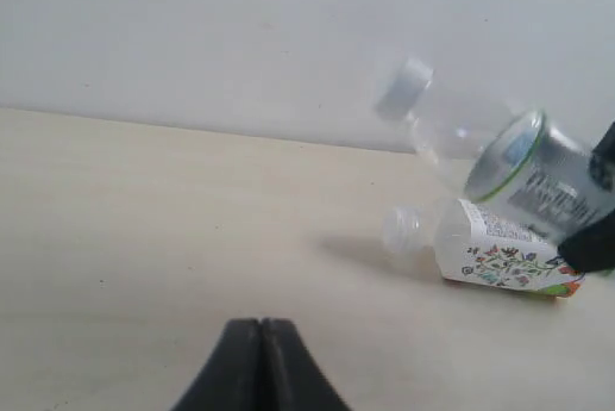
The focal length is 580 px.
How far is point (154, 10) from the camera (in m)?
0.558
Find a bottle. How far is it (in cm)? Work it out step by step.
Location: (479, 249)
Edges: (387, 217), (583, 279)
Span in the image = √((583 - 387)² + (279 - 217)²) = 206 px
Actual span ≈ 17.0 cm
Distance from the camera = focal length × actual span / span in the image = 580 × 17.0 / 206 = 47.9 cm
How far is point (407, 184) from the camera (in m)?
0.645
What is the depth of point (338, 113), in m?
0.663
